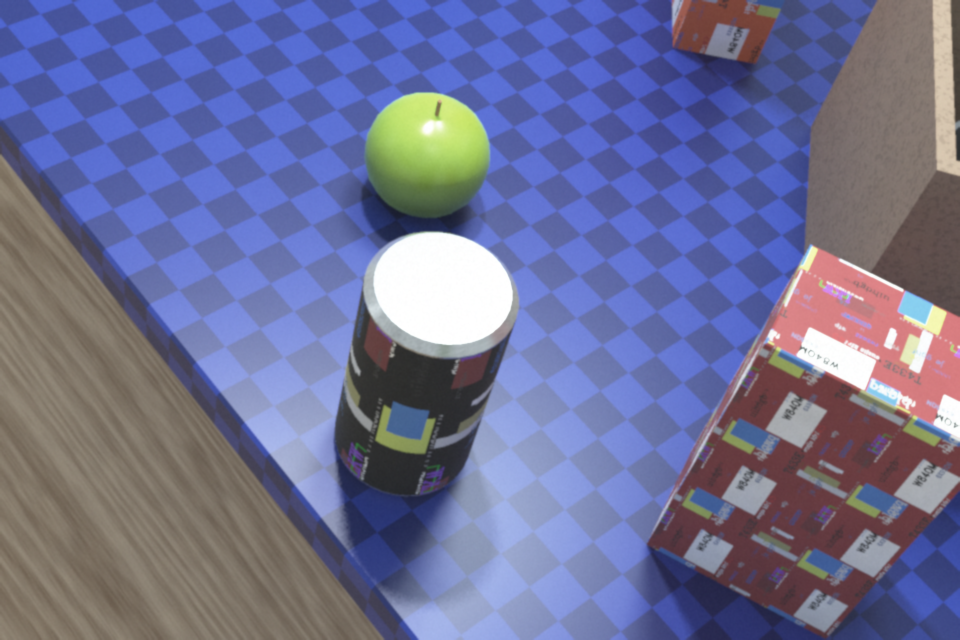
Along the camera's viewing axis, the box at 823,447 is 58.3 cm out.
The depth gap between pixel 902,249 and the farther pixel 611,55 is 22.0 cm.
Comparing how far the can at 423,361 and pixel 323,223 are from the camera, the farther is pixel 323,223.
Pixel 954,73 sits 82.5 cm from the camera.
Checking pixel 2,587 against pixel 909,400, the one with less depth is pixel 909,400.
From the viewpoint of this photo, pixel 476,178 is 75.4 cm away.
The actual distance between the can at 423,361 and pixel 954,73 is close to 40.9 cm.
